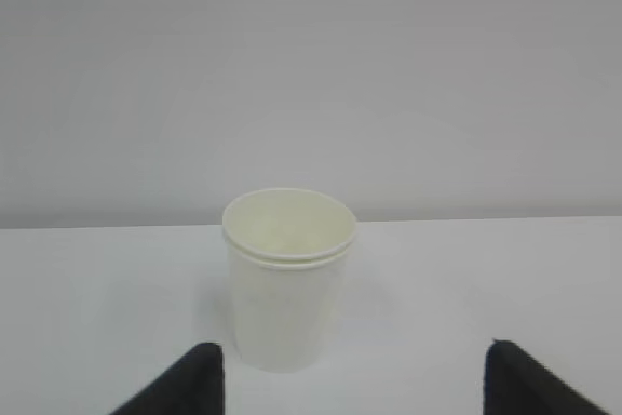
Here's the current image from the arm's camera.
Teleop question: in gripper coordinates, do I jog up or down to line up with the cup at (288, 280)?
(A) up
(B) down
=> B
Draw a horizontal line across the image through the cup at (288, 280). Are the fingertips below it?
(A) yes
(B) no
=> A
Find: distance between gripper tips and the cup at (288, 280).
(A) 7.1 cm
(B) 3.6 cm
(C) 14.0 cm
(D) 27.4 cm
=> C
